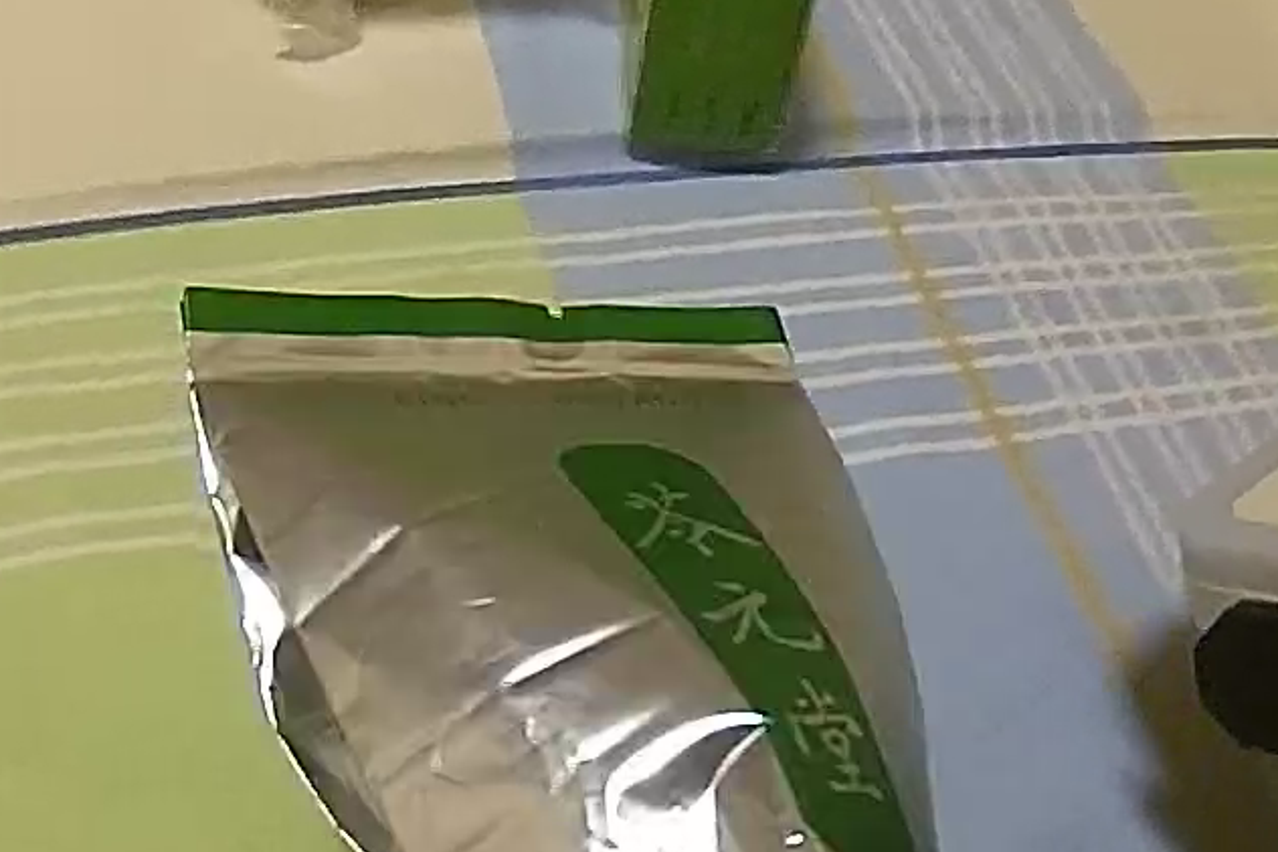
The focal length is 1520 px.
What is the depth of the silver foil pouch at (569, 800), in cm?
14.0
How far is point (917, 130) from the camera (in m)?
0.301
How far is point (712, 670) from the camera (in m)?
0.135
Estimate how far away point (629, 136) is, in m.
0.283
